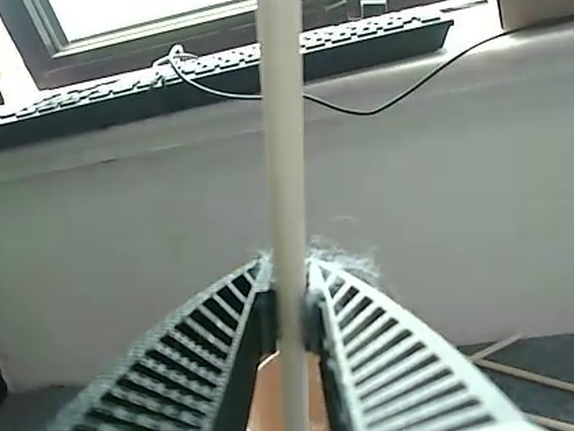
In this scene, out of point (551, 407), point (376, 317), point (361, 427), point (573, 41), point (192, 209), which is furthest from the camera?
point (192, 209)

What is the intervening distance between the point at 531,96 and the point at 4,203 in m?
0.471

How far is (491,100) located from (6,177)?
41.8 centimetres

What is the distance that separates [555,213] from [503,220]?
0.041m

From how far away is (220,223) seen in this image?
0.556m

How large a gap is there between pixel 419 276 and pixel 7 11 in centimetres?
55.3

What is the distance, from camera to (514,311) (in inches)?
21.54

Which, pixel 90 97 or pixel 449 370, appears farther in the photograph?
pixel 90 97

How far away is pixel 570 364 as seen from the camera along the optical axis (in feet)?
1.630

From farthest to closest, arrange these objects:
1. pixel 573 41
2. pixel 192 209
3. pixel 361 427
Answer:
pixel 192 209
pixel 573 41
pixel 361 427

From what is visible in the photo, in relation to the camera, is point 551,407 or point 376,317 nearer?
point 376,317

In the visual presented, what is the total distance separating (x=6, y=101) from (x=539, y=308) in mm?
624

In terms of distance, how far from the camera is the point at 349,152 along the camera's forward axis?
503 millimetres

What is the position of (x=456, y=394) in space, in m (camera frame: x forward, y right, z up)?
(0.090, 0.025, -0.026)

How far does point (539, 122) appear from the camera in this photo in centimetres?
46.4

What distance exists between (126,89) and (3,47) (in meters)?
0.341

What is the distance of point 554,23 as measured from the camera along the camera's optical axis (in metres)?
0.436

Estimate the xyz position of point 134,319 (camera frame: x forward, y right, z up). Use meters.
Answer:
(0.624, -0.150, -0.102)

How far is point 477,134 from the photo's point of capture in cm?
47.7

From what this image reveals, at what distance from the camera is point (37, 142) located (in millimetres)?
523

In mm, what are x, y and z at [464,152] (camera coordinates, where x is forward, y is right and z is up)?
(486, 142, 51)

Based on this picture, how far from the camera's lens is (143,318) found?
0.621 metres
